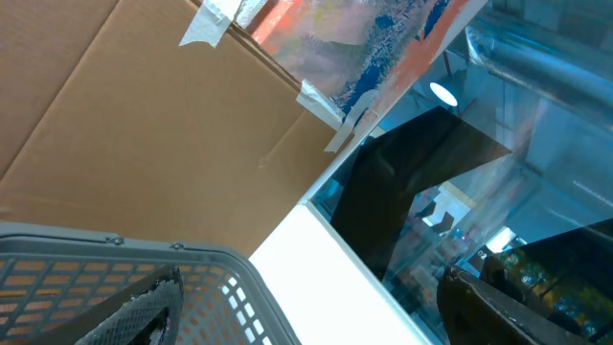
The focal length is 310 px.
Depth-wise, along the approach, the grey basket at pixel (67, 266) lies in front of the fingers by 22.6 centimeters.
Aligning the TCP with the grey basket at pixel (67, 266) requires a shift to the left.
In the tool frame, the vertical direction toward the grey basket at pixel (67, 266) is down.
